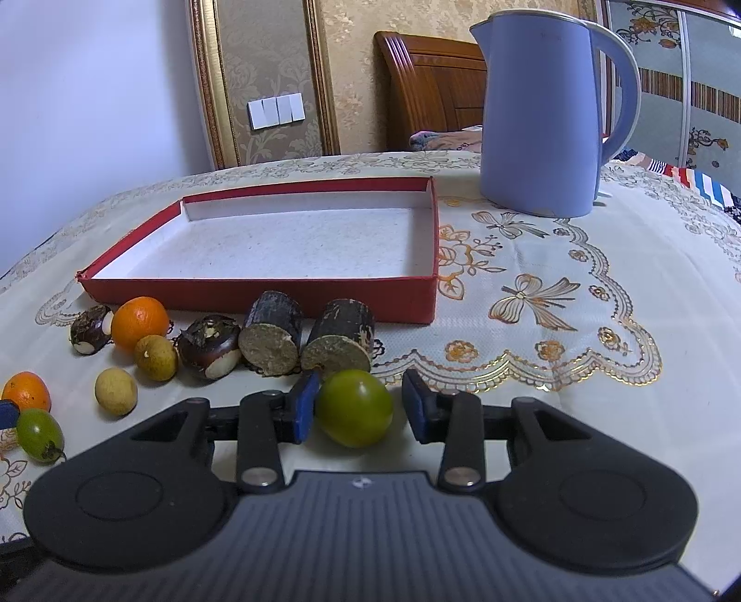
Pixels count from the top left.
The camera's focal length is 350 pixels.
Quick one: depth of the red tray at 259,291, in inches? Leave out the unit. 8.1
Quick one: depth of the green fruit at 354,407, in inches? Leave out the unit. 4.6
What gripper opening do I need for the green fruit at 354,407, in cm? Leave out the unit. 2.9
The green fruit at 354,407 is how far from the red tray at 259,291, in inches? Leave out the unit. 4.5
